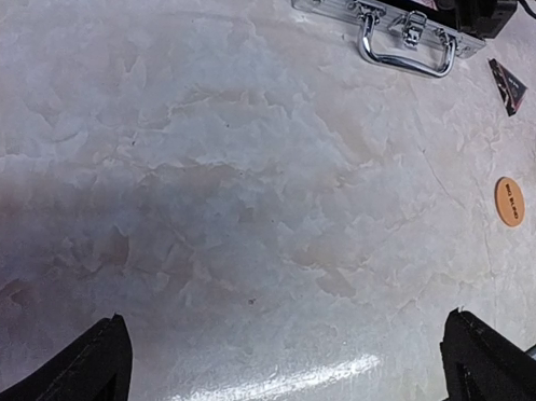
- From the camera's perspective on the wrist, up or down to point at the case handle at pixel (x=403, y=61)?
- up
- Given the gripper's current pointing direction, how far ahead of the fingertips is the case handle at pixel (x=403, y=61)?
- ~0.248 m
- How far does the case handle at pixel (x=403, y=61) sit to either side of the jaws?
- 0.105 m right
